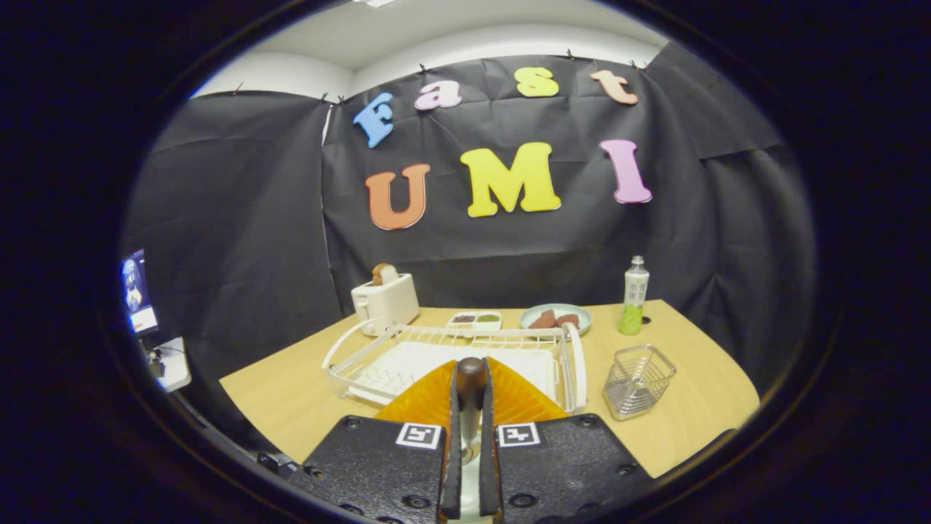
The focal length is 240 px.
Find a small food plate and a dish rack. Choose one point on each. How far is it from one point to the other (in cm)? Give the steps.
Small food plate: at (483, 321), depth ≈ 65.2 cm
Dish rack: at (541, 351), depth ≈ 43.9 cm
Gap across the image ≈ 11.3 cm
Depth gap = 65.2 − 43.9 = 21.3 cm
Straight-line distance = √(gap across the image² + depth gap²) = √(11.3² + 21.3²) = 24.1 cm
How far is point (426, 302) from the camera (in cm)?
97.2
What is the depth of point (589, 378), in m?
0.341
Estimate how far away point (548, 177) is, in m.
0.777
